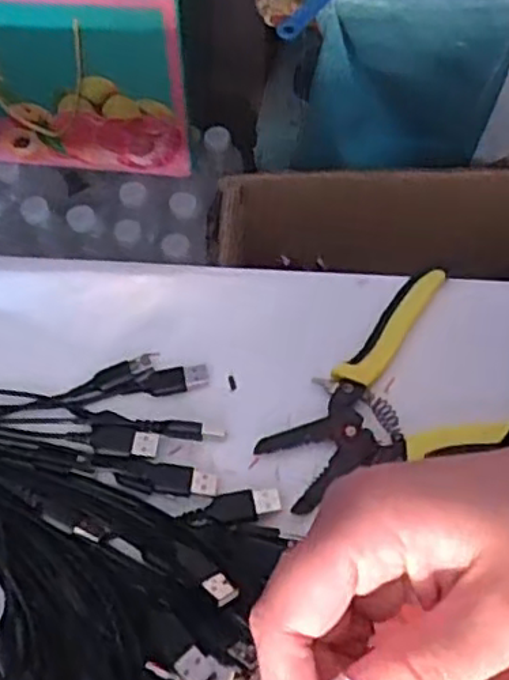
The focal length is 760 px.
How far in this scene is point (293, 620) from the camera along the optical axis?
8.83 inches

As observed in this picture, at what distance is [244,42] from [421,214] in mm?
324

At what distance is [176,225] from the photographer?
0.840 m

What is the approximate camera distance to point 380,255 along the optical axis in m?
0.806

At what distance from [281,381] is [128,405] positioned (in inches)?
3.27

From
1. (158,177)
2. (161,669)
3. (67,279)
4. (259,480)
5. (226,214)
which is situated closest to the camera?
(161,669)

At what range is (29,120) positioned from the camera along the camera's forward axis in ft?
2.662

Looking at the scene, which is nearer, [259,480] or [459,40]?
[259,480]

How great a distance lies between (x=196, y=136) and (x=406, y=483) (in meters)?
0.738

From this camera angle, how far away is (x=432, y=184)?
71.9cm

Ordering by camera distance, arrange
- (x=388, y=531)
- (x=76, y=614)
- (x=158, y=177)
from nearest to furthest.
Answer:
(x=388, y=531) → (x=76, y=614) → (x=158, y=177)

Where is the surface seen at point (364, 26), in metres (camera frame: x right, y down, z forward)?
(0.086, -0.244, 0.584)

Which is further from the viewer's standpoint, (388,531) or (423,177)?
(423,177)

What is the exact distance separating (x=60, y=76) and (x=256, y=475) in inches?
21.04

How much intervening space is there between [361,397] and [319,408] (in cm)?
2.3

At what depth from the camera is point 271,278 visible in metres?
0.460

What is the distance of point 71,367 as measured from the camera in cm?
43.6

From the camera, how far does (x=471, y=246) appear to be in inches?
31.14

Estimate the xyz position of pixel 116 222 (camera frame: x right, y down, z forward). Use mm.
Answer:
(-155, -132, 842)

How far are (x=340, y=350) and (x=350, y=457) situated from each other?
61 millimetres

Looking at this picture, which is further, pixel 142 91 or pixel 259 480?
pixel 142 91

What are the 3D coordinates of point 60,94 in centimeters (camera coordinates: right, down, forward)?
(-20.4, -25.9, 77.6)

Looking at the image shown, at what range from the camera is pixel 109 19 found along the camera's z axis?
27.09 inches
